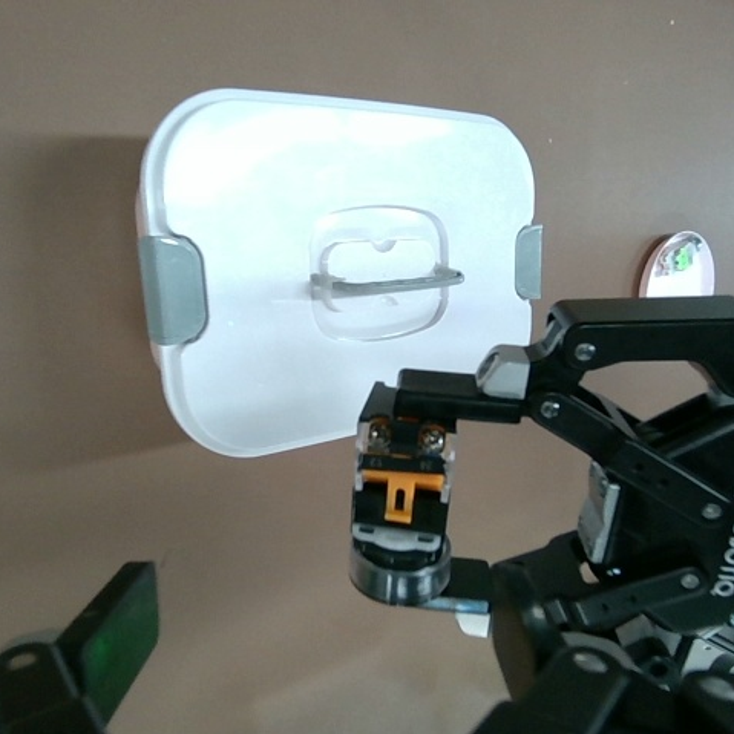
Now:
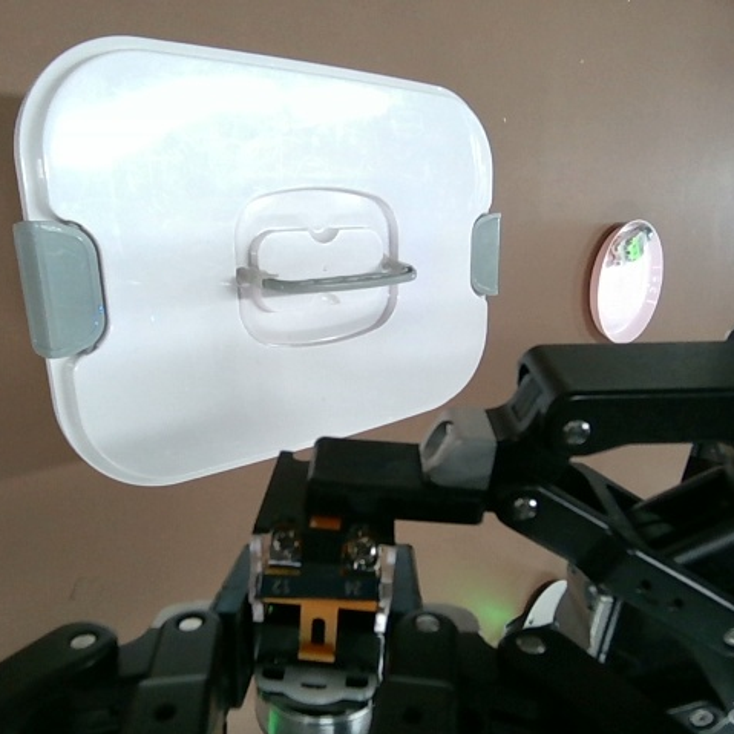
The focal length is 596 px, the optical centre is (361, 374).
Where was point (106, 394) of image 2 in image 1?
[206, 376]
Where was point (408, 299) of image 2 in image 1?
[458, 301]
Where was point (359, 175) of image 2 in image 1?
[414, 194]
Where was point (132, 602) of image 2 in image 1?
[213, 574]
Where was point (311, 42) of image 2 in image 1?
[372, 80]
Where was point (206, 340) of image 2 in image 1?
[285, 334]
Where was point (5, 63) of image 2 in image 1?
[123, 112]
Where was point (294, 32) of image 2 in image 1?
[357, 73]
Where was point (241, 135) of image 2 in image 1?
[315, 163]
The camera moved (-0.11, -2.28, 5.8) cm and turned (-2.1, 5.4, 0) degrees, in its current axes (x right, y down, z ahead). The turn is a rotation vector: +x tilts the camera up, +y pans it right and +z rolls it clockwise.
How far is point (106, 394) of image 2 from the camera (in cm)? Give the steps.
In image 1: (206, 376)
Lens distortion: small
Without the rotation = (206, 376) rotated by (2.1, -5.4, 0) degrees = (144, 354)
Disparity in y = 354 - 394 = -40 px
Pixels from centre = 354 - 374 = -20 px
Depth = (focal length * move down - pixels from centre * move ahead) / disparity = (596 * (-2.28) - (-20) * 5.8) / (-40) = (-1358.88 - (-116)) / (-40) = -1242.88 / (-40) = 31.1 cm
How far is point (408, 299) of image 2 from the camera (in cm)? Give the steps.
In image 1: (458, 301)
Lens distortion: small
Without the rotation = (458, 301) rotated by (2.1, -5.4, 0) degrees = (401, 280)
Disparity in y = 280 - 299 = -19 px
Pixels from centre = 280 - 374 = -94 px
Depth = (focal length * move down - pixels from centre * move ahead) / disparity = (596 * (-2.28) - (-94) * 5.8) / (-19) = (-1358.88 - (-545.2)) / (-19) = -813.68 / (-19) = 42.8 cm
